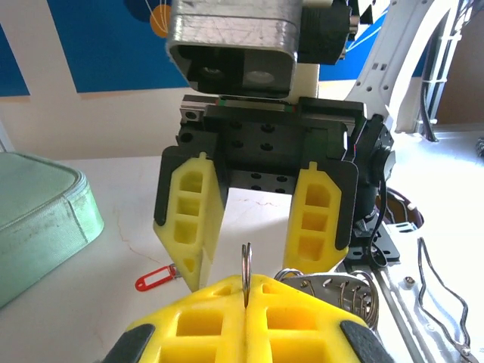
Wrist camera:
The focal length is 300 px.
### Should someone who says the red-tagged key seen at x=148, y=281 appears left of the gripper in the wrist camera view be corrected?
A. yes
B. no
B

### Counting pixel columns from the left edge, does the green case seen at x=51, y=218 come after the middle column?
A. yes
B. no
B

